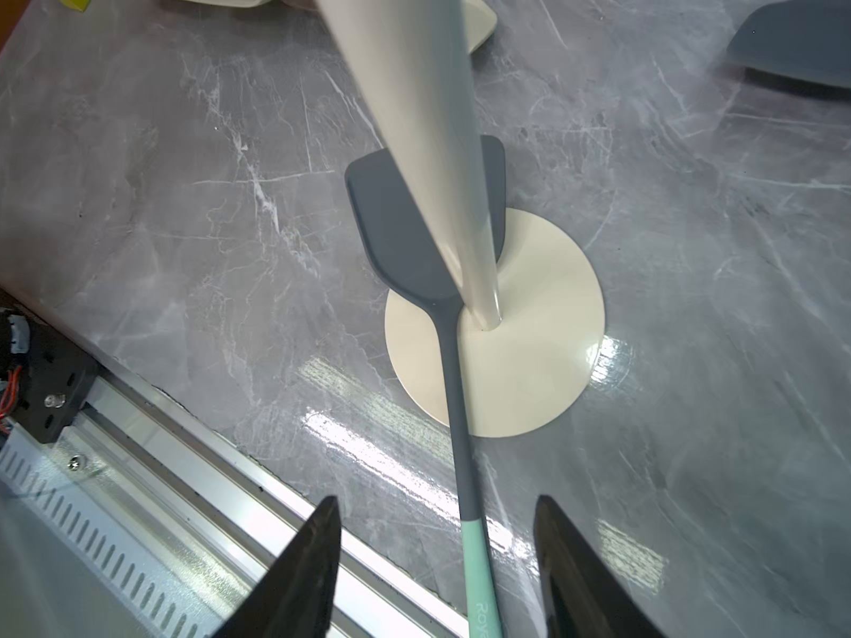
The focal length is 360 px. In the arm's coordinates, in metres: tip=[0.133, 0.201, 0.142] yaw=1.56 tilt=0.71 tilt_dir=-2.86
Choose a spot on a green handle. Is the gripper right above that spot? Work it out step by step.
Green handle: pixel (482, 610)
Spot straight below the gripper: (490, 448)
Gap right in the picture: about -0.005 m
Gap up in the picture: about -0.079 m
Picture right, in the arm's axes = (cos(yaw), sin(yaw)) = (cos(1.56), sin(1.56)) = (0.011, 1.000)
Picture up, in the arm's axes = (-sin(yaw), cos(yaw)) = (-1.000, 0.011)
Move = gap right * picture right + gap up * picture up = -0.005 * (0.011, 1.000) + (-0.079) * (-1.000, 0.011) = (0.079, -0.006) m
New position = tip + move = (0.133, 0.201) + (0.079, -0.006) = (0.212, 0.195) m
Length of the move = sqrt(0.079^2 + (-0.006)^2) = 0.079 m
Lined up (within 0.02 m)? 0.079 >= 0.02, so no
